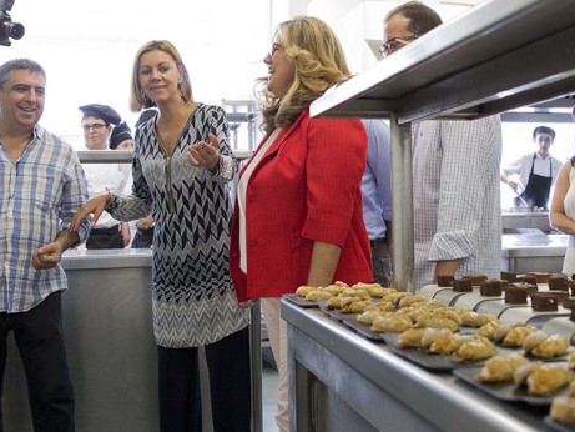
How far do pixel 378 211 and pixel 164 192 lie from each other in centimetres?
66

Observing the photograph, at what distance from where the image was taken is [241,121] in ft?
16.8

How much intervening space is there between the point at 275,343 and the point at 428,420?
1222 millimetres

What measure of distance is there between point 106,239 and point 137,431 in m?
1.42

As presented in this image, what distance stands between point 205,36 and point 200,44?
0.25 ft

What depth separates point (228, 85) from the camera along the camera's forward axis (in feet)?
17.9

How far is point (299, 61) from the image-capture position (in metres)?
1.94

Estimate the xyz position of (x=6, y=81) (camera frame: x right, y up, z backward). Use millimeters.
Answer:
(-927, 443, -2449)

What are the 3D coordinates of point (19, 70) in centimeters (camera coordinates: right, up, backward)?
(-89, 48, -247)

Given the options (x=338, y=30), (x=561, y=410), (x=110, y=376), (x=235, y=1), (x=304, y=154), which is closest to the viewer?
(x=561, y=410)

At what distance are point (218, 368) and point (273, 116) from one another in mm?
821

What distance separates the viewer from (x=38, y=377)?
2413 mm

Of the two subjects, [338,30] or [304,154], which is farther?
[338,30]

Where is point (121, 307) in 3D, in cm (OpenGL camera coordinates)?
(-63, -35, -279)

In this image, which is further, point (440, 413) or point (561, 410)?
point (440, 413)

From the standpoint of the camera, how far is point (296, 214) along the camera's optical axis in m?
1.91

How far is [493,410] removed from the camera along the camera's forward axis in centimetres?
71

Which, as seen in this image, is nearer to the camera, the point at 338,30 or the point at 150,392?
the point at 150,392

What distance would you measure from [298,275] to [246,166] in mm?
368

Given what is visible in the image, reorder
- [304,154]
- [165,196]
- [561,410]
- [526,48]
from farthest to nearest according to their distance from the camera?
[165,196] > [304,154] > [526,48] > [561,410]

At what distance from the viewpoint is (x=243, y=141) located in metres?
5.87

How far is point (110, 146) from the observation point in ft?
14.4

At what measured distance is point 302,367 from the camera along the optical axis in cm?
148
